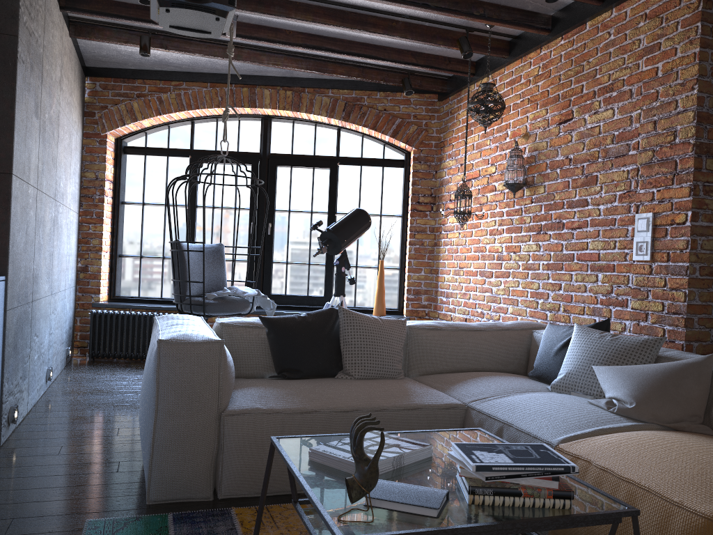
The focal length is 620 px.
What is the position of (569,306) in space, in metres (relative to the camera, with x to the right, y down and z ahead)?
(1.36, 0.22, 3.93)

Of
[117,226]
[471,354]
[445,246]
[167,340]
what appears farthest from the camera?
[117,226]

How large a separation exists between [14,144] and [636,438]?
304 centimetres

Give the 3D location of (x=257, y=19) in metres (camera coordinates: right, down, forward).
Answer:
(-0.72, -1.83, 4.49)

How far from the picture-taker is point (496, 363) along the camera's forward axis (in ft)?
11.9

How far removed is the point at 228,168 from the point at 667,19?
41496mm

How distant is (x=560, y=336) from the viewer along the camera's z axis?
10.7 ft

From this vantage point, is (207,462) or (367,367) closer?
(207,462)

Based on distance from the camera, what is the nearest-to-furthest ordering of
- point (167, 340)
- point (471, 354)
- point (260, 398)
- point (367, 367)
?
1. point (167, 340)
2. point (260, 398)
3. point (367, 367)
4. point (471, 354)

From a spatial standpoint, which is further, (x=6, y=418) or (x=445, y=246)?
(x=445, y=246)

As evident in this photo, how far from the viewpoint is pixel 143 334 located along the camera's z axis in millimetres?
5583

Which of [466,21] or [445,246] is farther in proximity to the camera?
[445,246]

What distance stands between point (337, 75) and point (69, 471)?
380cm

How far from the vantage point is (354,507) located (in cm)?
142

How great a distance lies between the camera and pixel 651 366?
2592 millimetres

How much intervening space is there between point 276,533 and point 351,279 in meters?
3.13

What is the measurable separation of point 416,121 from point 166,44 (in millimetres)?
2323

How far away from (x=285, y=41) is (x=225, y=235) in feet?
129

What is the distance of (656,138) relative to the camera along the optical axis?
330 cm

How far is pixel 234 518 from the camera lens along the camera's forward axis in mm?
2294

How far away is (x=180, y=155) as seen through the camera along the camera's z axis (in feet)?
20.1

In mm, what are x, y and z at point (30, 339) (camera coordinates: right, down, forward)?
(-1932, 403, 3657)

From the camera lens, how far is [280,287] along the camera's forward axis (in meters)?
43.6
